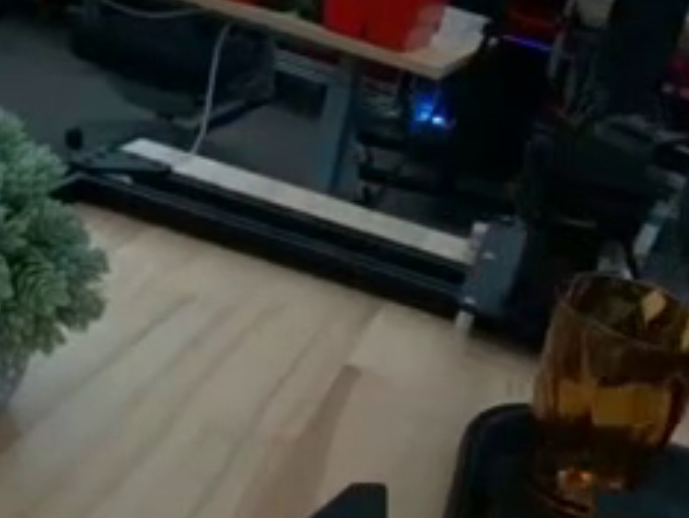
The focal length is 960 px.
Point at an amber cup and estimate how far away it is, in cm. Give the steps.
Location: (616, 384)
Edges: (538, 383), (678, 418)
Apparent span = sqrt((678 - 538)**2 + (418 - 383)**2) = 144 px
Real span ~ 7.3 cm
Distance = focal length * real span / apparent span = 960 * 7.3 / 144 = 48.7 cm
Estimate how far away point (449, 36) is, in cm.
252.6
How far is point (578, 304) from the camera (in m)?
0.505
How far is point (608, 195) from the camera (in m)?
0.635
